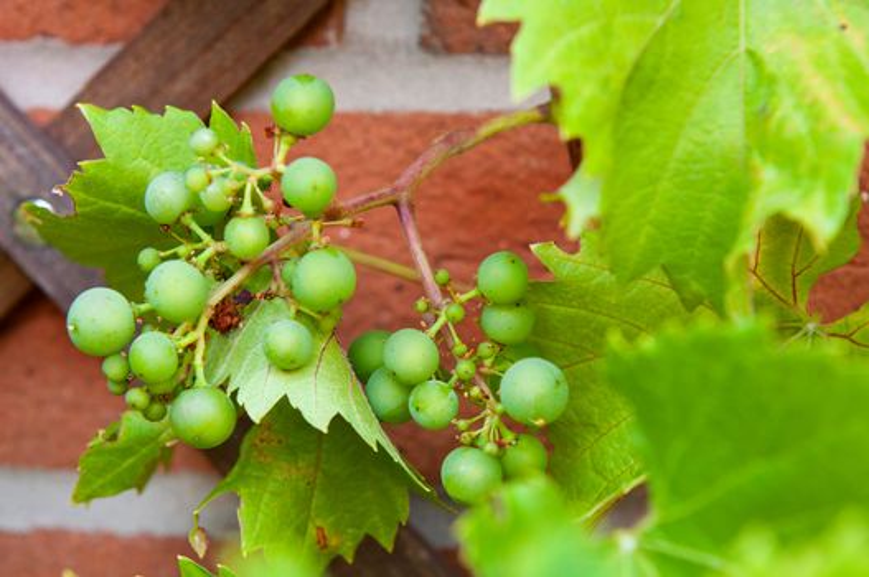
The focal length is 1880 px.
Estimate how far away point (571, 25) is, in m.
0.273
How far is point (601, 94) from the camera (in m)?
0.276
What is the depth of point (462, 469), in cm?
29.7
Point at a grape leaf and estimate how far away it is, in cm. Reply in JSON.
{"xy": [581, 360], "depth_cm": 33.0}
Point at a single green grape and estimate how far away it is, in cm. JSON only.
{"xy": [535, 391], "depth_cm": 29.7}
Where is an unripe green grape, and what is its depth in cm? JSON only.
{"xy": [101, 322], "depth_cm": 29.7}
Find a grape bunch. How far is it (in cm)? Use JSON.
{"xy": [221, 272], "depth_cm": 31.4}
